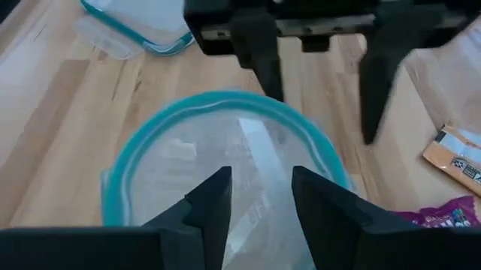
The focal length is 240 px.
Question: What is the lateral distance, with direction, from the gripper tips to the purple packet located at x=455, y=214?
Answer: Something like 152 millimetres to the right.

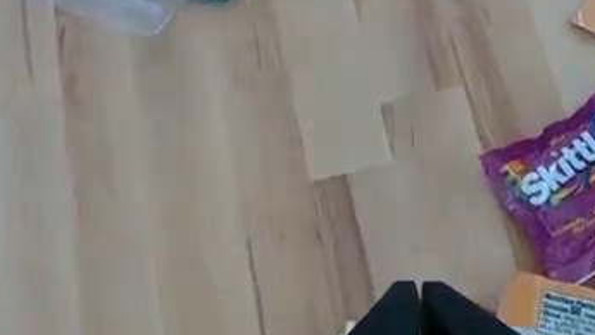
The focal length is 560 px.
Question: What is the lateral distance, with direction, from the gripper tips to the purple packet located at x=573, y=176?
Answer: Something like 80 millimetres to the right.

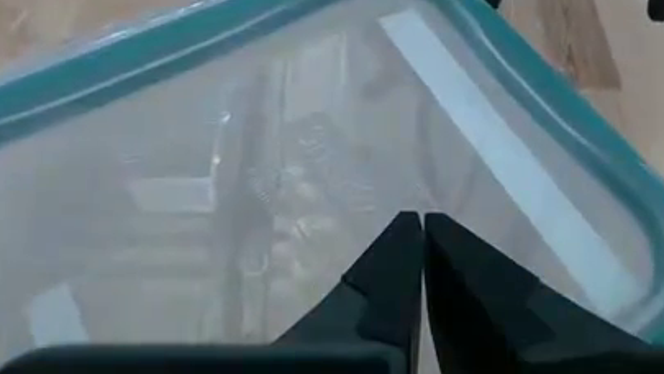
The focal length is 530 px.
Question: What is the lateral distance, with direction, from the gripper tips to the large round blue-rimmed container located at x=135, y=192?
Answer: Something like 88 millimetres to the left.

